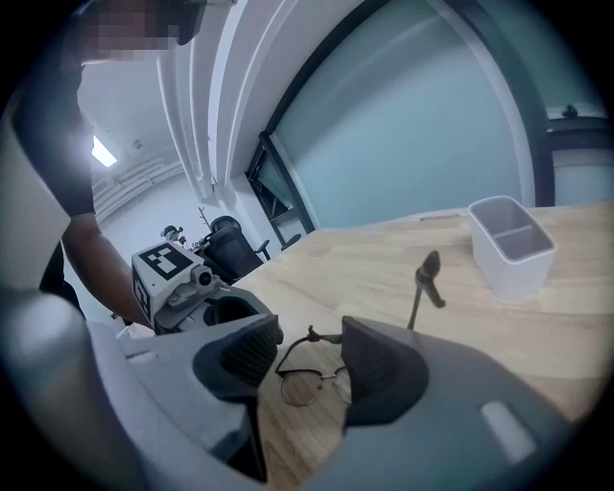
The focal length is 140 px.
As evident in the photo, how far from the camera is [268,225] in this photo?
7.239 feet

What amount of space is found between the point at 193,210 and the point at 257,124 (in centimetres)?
221.4

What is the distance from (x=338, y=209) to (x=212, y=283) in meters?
1.16

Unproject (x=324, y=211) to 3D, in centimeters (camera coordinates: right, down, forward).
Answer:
(15.7, -31.7, 134.4)

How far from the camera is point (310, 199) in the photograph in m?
1.41

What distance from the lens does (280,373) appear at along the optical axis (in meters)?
0.17

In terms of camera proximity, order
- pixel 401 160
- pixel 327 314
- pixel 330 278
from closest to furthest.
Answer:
pixel 327 314 → pixel 330 278 → pixel 401 160

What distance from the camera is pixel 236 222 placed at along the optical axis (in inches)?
34.70

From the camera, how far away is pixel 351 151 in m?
0.83

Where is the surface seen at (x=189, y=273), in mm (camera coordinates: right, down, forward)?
(-148, 36, 149)

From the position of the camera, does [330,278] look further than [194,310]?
Yes

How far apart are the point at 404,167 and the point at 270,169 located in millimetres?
1546

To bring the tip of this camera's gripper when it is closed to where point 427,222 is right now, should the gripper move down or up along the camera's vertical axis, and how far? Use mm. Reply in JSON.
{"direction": "up", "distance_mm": 118}

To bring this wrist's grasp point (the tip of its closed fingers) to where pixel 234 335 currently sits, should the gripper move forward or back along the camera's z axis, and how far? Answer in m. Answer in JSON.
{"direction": "back", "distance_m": 0.049}

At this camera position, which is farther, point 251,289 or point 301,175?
point 301,175

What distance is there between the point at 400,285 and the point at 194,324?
0.992 feet

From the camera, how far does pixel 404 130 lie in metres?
0.54

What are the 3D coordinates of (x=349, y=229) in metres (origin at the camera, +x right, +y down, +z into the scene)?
(0.187, -0.069, 0.638)

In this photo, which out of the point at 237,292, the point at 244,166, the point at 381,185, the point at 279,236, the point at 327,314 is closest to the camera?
the point at 237,292

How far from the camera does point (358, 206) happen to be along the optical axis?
103.5cm

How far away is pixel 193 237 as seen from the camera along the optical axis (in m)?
2.33

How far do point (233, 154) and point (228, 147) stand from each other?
0.19 meters

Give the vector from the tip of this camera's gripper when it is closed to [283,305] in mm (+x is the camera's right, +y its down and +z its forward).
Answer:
(-53, 95, 229)

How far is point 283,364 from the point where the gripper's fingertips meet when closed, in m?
0.15

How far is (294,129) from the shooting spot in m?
1.05

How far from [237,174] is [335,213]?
161.4 cm

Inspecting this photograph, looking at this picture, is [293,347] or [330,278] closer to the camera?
[293,347]
